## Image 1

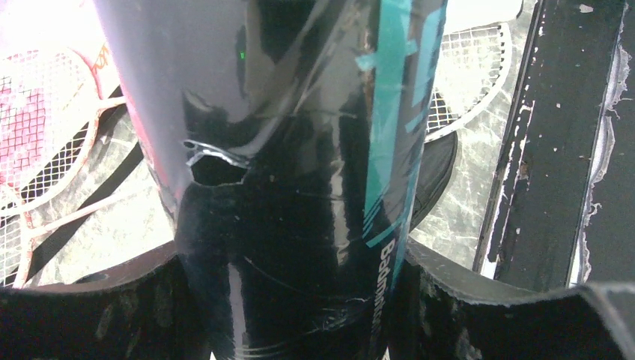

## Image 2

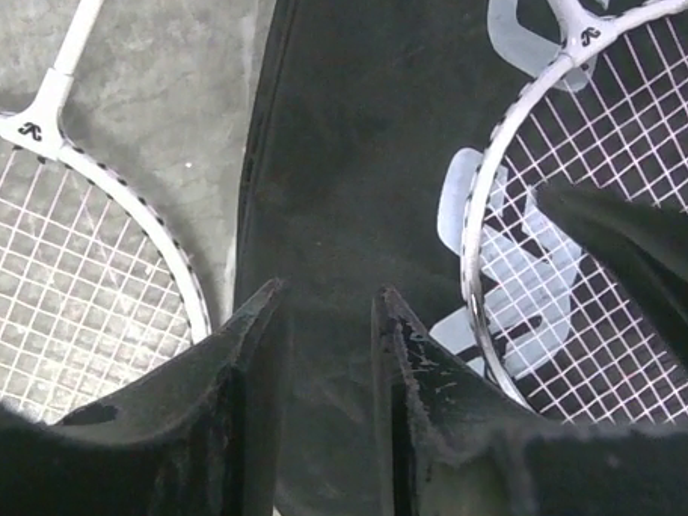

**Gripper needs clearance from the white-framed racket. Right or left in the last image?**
left

